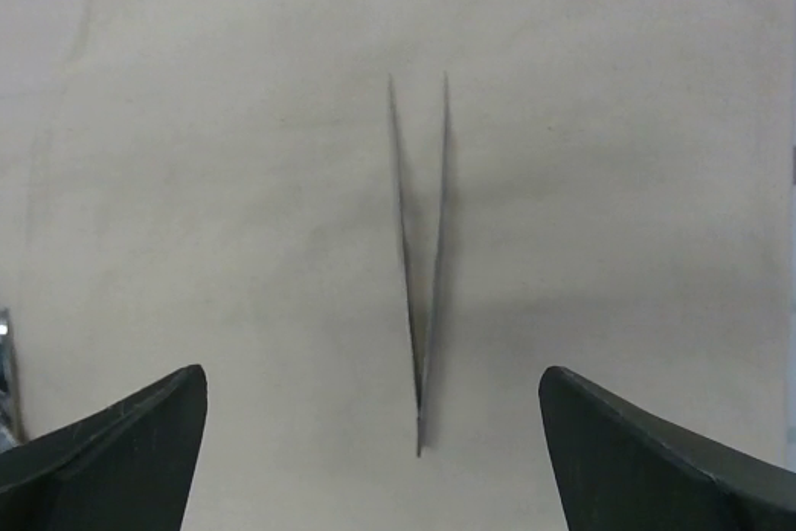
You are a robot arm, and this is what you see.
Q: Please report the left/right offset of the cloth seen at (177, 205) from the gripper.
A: 7.3 cm left
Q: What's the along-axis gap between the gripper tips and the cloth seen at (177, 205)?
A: 9.1 cm
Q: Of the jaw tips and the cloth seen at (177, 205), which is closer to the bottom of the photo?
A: the jaw tips
